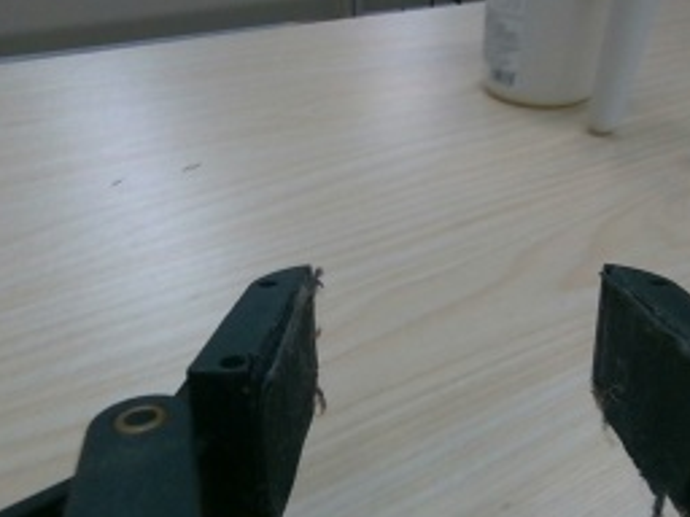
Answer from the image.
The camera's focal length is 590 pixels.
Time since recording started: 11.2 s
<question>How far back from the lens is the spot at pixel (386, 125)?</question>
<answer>That's 345 millimeters.</answer>
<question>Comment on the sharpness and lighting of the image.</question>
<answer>The image is rather soft and low in detail, with a pale sheen of light reflecting off the surface at the left.</answer>
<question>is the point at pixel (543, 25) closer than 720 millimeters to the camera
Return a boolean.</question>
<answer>true</answer>
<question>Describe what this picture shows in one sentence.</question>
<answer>Two dark gripper fingers reach over a pale wood-grain tabletop, with a white cylindrical container and a slim white object standing near the top right.</answer>
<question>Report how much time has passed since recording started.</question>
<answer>11.2 s have passed since recording started.</answer>
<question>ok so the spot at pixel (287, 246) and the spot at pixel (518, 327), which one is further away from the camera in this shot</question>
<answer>the spot at pixel (287, 246)</answer>
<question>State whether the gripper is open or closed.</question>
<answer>Open</answer>
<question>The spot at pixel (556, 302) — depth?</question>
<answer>Around 207 millimeters.</answer>
